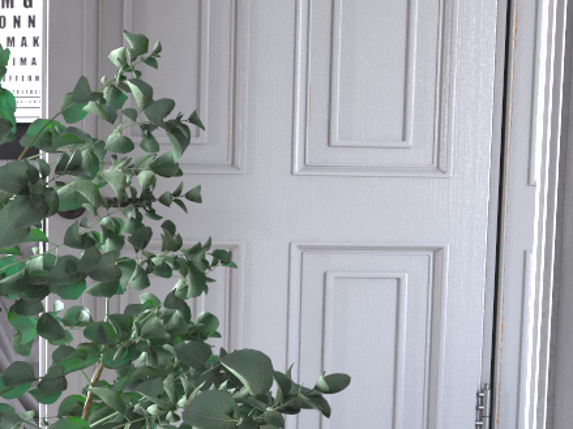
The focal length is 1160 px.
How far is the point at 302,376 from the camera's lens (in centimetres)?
279

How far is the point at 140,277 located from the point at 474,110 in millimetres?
1988

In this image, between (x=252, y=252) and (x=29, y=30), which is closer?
(x=252, y=252)

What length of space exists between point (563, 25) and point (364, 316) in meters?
1.27

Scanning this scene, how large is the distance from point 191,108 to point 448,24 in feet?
2.09

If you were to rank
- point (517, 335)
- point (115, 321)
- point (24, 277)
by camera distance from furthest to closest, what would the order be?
point (517, 335) → point (115, 321) → point (24, 277)

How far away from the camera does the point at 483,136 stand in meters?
2.85

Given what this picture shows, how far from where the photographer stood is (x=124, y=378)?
3.58ft

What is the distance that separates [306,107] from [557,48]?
117cm

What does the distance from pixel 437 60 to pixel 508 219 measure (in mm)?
417

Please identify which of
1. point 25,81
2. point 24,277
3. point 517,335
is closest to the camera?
point 24,277

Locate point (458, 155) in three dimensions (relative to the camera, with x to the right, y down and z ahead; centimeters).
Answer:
(40, -13, 284)

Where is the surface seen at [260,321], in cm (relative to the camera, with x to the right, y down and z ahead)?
(-6, 25, 276)

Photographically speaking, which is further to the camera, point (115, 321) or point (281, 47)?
point (281, 47)

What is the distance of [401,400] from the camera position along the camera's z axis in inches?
111

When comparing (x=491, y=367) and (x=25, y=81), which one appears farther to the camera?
(x=25, y=81)

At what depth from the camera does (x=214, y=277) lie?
9.04 feet

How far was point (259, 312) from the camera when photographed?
2.76 meters

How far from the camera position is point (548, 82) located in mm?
1691

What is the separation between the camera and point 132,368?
3.82 ft

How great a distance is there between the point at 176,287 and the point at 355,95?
1.69 meters

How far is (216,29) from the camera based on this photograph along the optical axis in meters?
2.76

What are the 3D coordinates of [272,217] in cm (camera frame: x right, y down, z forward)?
(-4, 1, 276)
